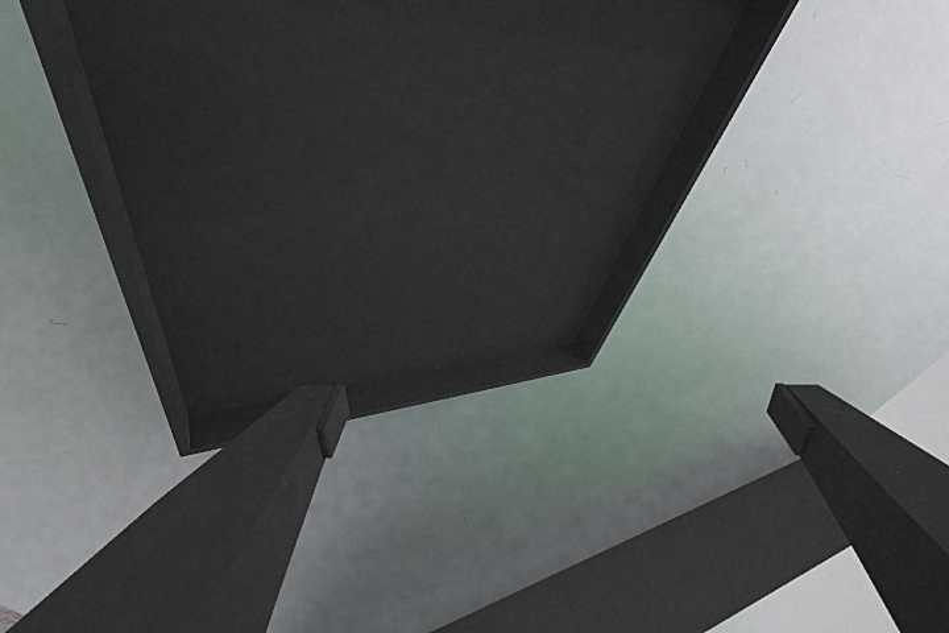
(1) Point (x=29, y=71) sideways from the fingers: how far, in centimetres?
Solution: 13.6 centimetres to the left.
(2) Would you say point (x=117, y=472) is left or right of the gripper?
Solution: Left.
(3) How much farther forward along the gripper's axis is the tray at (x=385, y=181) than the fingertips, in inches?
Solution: 3.9 inches.
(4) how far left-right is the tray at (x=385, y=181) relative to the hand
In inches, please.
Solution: 2.3 inches to the left.
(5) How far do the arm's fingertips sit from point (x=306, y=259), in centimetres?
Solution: 13.3 centimetres.
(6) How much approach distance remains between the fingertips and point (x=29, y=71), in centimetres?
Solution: 5.0 centimetres.
